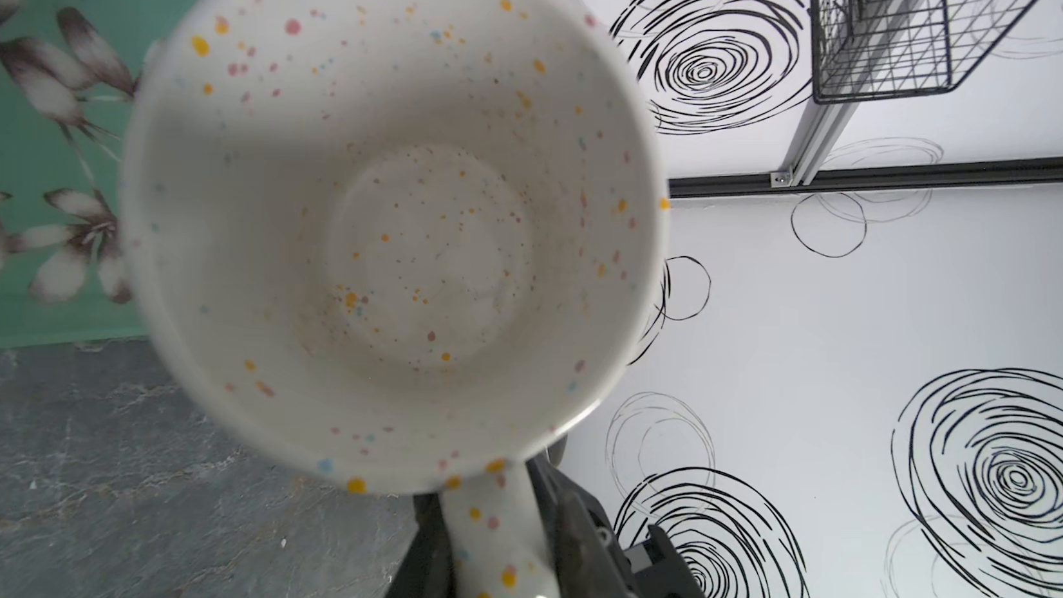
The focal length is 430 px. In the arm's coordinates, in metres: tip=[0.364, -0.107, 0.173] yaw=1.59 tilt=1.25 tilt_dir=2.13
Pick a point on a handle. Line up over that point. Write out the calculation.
Handle: at (508, 597)
Going straight down, the gripper lands at: (66, 428)
Offset right in the image ≈ -0.020 m, after correcting for the viewing angle (in raw pixels, the point is right of the landing spot)
Offset up in the image ≈ -0.002 m
Image right, in the arm's axes = (cos(yaw), sin(yaw)) = (cos(1.59), sin(1.59)) = (-0.019, 1.000)
Image up, in the arm's axes = (-sin(yaw), cos(yaw)) = (-1.000, -0.019)
Move = offset right * image right + offset up * image up = -0.020 * (-0.019, 1.000) + (-0.002) * (-1.000, -0.019) = (0.002, -0.020) m
Goal = tip + move = (0.364, -0.107) + (0.002, -0.020) = (0.366, -0.127) m
Distance to move = sqrt(0.002^2 + (-0.020)^2) = 0.02010 m
Lined up to begin with (within 0.02 m)? 0.02010 >= 0.02, so no
